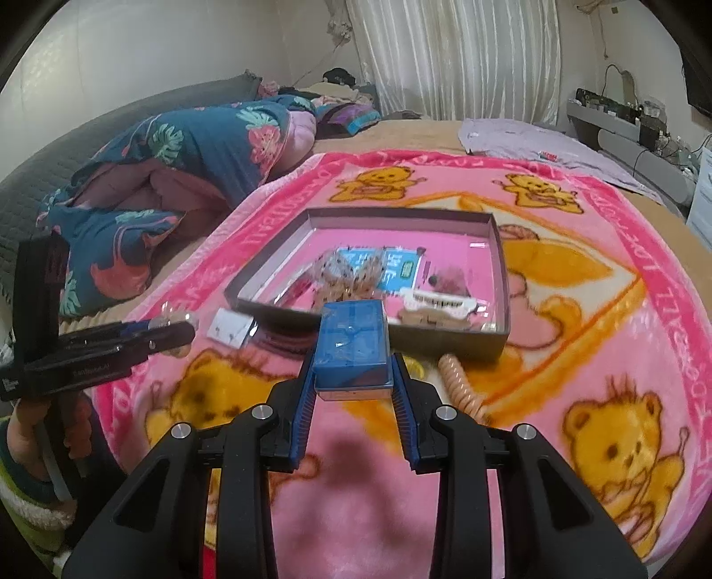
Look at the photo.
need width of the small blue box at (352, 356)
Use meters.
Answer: 0.030 meters.
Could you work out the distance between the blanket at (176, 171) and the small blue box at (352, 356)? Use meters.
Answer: 0.627 meters.
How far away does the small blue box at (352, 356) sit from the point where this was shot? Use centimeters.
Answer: 10.3 centimeters.
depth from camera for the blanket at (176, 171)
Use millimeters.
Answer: 481 millimeters.
